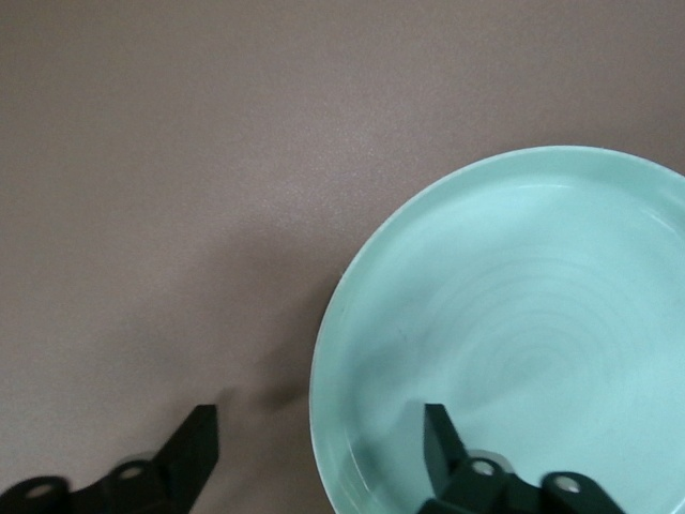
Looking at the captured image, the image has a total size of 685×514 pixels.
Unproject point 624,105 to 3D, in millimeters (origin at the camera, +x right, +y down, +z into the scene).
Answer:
(111, -62, 164)

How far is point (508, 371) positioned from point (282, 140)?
128 millimetres

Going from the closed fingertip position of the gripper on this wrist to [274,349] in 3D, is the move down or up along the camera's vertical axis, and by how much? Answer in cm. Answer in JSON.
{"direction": "up", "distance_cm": 2.7}

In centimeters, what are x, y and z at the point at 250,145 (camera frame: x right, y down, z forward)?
(-3.7, -4.6, 16.2)

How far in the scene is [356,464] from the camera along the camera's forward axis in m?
0.164

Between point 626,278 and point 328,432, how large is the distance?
0.133 metres

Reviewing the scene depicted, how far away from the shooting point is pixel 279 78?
0.527 ft

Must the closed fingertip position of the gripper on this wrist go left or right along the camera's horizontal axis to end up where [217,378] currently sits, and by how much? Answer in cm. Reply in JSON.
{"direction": "left", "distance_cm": 4.1}

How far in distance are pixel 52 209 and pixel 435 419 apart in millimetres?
164

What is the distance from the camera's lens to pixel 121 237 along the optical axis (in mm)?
163

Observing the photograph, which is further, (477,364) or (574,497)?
(477,364)

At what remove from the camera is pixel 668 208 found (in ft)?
0.529

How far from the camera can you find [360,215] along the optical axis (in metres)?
0.164

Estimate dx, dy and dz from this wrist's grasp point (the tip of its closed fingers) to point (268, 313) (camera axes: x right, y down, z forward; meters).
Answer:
(-0.021, -0.042, 0.001)

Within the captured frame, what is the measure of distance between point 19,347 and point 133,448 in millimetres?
61

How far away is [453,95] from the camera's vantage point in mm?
162

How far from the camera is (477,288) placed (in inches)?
6.44

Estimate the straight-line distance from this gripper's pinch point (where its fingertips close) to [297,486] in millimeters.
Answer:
32

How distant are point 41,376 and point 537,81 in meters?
0.230

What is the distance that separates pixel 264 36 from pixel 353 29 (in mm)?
35

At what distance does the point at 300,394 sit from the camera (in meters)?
0.167

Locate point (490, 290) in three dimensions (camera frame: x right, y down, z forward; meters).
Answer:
(0.057, 0.011, 0.164)

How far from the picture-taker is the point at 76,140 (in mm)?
160

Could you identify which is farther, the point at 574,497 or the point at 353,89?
the point at 353,89

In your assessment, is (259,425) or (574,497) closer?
(574,497)
